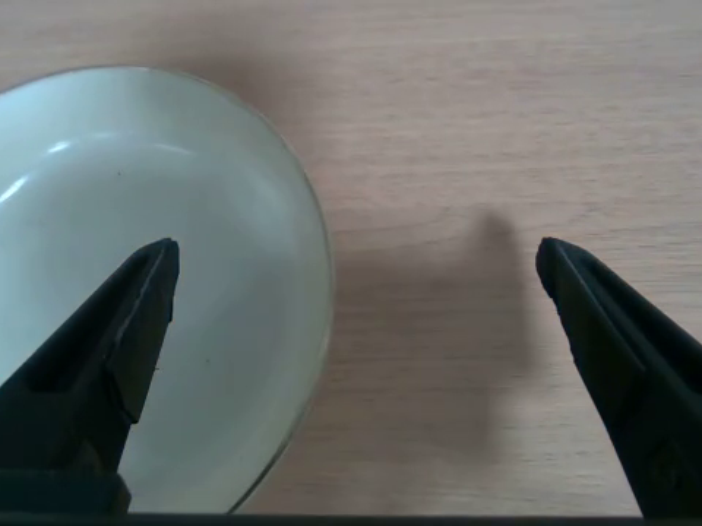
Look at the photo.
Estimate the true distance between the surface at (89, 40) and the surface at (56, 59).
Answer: 1.5 centimeters
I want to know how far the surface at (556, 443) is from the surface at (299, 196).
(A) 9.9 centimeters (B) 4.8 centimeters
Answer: (A)
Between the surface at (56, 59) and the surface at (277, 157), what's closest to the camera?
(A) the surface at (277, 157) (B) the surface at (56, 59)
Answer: (A)
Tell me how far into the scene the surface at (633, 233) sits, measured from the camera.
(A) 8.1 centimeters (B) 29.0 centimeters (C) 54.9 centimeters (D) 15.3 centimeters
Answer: (D)
